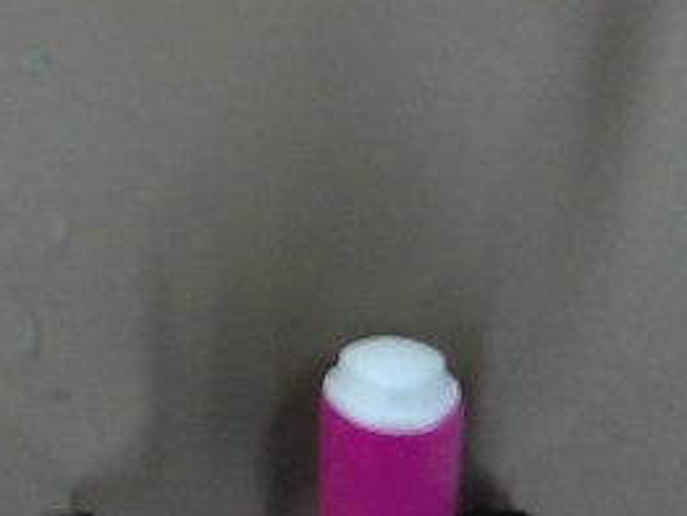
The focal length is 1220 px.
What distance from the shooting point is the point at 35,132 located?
0.449ft

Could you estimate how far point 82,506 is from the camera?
155 millimetres

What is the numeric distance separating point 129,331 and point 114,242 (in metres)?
0.012

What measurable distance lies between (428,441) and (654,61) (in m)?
0.049

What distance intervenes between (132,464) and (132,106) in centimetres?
4.6

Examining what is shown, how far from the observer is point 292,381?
0.492 feet

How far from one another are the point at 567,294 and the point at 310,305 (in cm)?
3.0

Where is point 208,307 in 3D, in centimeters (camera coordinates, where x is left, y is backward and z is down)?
(1.6, -14.6, 0.6)

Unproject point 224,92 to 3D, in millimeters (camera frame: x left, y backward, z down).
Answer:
(13, -137, -19)

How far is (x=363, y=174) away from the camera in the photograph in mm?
141

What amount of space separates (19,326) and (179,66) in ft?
0.124

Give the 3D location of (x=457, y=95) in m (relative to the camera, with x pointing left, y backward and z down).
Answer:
(-0.013, -0.138, -0.018)

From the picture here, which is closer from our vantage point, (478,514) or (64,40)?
(64,40)

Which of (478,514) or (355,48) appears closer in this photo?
(355,48)

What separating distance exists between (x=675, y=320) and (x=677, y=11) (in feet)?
0.120

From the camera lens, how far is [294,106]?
138 mm

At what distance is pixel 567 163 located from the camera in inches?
5.60

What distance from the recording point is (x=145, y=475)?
0.154 m

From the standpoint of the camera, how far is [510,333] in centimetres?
14.9

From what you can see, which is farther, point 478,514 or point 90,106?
point 478,514

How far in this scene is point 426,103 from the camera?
13.9cm
